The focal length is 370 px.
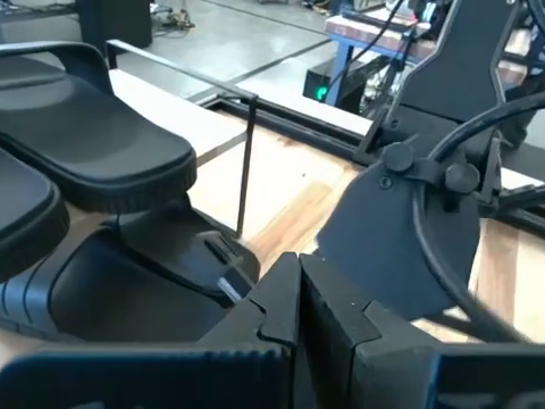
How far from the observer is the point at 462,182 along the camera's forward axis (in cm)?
17.2

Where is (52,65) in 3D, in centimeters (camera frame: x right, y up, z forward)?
(-19.5, 12.3, 32.3)

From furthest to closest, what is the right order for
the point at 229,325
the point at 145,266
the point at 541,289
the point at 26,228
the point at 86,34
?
the point at 86,34
the point at 541,289
the point at 145,266
the point at 26,228
the point at 229,325

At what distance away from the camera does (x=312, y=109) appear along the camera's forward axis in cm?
75.1

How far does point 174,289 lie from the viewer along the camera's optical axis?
1.134 ft

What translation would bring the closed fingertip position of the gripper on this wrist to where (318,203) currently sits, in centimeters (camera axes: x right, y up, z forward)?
(5.5, 2.1, 41.1)

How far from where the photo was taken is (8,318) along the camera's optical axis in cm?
31.8

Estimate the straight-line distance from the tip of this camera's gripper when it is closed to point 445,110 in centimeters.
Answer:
15.0

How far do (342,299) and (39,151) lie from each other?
22.9cm

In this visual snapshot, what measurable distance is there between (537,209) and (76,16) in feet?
13.104

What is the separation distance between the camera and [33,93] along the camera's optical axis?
28.5 centimetres

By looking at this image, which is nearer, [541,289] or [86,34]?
[541,289]

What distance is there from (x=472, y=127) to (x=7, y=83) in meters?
0.333

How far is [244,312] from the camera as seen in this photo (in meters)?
0.067

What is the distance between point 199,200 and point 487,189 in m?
0.360

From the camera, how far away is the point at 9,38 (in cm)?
305.0

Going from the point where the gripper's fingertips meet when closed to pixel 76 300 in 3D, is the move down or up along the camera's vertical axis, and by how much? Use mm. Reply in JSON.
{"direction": "down", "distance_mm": 64}

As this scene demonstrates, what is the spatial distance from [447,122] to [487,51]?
0.142 ft

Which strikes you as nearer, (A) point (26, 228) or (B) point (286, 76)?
(A) point (26, 228)

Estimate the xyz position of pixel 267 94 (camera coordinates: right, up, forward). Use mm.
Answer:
(-11, 228, 769)

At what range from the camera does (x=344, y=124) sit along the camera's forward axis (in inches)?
28.21

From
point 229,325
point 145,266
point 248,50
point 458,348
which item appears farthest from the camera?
point 248,50

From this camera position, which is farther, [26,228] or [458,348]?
[26,228]

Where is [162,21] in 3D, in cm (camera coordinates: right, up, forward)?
(-117.2, 196.0, 391.9)

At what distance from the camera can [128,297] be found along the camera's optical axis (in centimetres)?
33.2

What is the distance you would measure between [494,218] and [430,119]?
0.426 metres

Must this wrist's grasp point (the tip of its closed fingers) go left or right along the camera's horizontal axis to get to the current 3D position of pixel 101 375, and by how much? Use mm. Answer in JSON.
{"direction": "left", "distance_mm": 26}
